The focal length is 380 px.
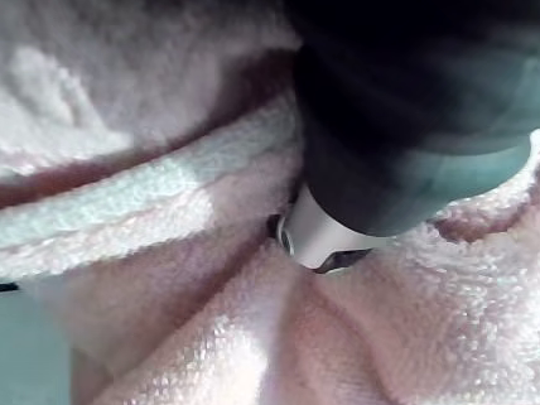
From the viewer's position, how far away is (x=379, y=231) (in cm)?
7.1

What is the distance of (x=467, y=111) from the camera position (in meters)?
0.059

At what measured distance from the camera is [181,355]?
0.322 ft

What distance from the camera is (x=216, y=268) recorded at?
0.100 metres

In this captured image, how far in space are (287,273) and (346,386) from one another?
31mm

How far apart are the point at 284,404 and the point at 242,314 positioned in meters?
0.027

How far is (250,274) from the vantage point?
9.8 cm

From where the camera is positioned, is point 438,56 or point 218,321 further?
point 218,321

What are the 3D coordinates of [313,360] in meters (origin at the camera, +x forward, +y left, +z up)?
(0.100, -0.011, -0.040)

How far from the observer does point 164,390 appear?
3.87 inches

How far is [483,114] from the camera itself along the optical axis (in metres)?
0.059

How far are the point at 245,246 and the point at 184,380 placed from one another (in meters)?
0.035

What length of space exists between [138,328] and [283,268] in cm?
4.1

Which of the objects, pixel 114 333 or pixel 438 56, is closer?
pixel 438 56

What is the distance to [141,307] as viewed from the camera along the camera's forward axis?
0.339 ft

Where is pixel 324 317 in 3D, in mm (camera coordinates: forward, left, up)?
(100, -14, -30)

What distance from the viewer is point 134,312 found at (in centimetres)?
10.4

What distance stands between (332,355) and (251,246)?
0.112 ft

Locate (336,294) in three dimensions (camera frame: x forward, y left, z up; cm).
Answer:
(9.8, -1.7, -2.3)
